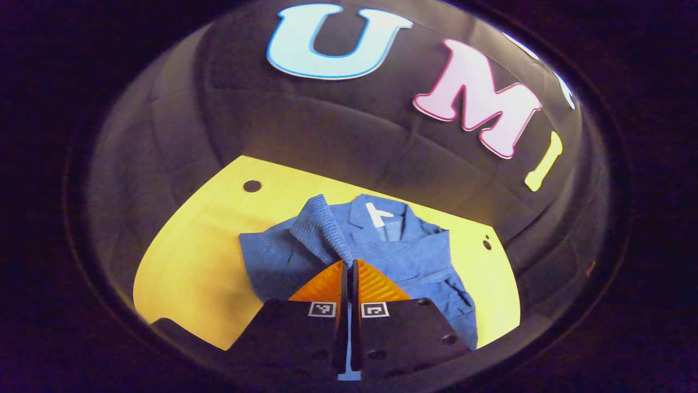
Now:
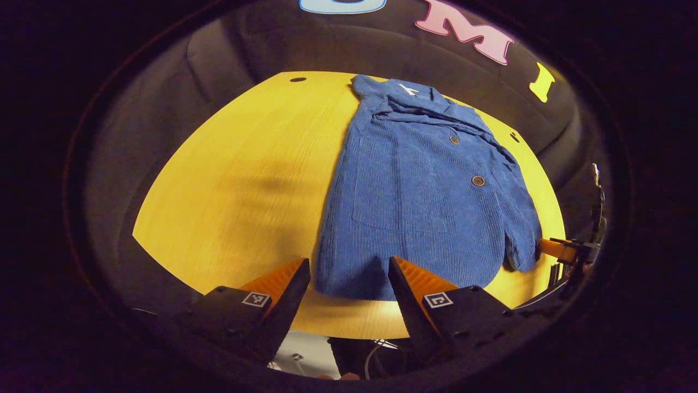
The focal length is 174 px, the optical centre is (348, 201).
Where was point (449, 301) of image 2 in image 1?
on the gripper
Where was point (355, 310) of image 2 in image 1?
out of view
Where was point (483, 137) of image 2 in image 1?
[447, 281]
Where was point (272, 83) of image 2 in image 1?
[227, 184]
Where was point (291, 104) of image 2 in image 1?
[238, 251]
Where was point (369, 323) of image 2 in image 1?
out of view
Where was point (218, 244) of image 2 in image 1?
out of view
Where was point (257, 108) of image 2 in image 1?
[204, 243]
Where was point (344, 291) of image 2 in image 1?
out of view
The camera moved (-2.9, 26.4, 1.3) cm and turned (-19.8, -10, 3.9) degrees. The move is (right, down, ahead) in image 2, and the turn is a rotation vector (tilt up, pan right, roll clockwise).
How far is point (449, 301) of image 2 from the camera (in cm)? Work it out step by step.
Match in image 1: it moves with the camera, so can't triangulate
Depth by eye ~ 6.3 cm
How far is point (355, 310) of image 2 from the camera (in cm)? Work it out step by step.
Match in image 1: out of view, so can't triangulate
Depth by eye ~ 13.5 cm
